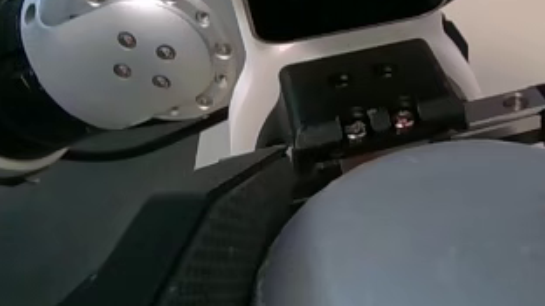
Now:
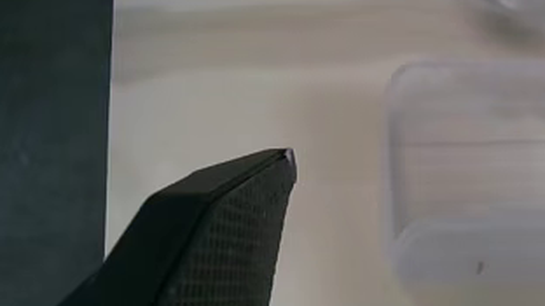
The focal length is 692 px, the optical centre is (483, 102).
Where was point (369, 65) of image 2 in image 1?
hidden
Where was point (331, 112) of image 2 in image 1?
out of view
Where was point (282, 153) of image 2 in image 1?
on the gripper
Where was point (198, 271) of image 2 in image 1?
on the gripper
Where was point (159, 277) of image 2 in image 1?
on the gripper
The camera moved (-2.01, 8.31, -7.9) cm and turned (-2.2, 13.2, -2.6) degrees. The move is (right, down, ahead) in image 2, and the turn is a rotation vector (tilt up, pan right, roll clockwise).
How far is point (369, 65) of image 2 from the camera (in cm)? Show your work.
In image 1: hidden, so can't triangulate
Estimated depth ≈ 38.0 cm
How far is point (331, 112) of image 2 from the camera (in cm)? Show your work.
In image 1: out of view, so can't triangulate
Estimated depth ≈ 34.5 cm
